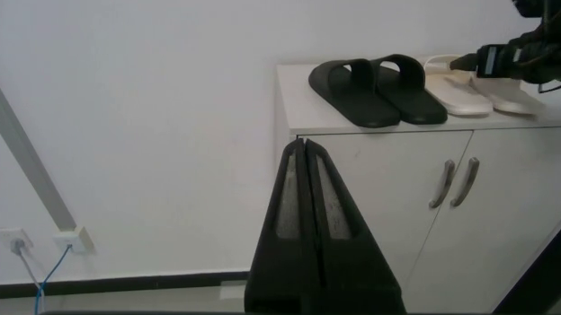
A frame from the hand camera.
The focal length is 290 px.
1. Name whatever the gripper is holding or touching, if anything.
Nothing that can be seen
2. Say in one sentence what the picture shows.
The picture shows a dark gripper in front of a white cabinet with slippers lying on top of it.
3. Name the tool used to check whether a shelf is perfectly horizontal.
A spirit level
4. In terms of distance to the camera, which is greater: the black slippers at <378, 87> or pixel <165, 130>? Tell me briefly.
Pixel <165, 130> is the more distant one.
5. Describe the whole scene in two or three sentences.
A white cabinet with two doors and metal handles stands against a pale wall, with black slippers and lighter-coloured footwear on top. A dark gripper reaches up from the bottom of the view. On the left, cables are plugged in at the wall near the floor.
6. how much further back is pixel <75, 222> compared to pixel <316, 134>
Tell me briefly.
Roughly 39.4 cm.
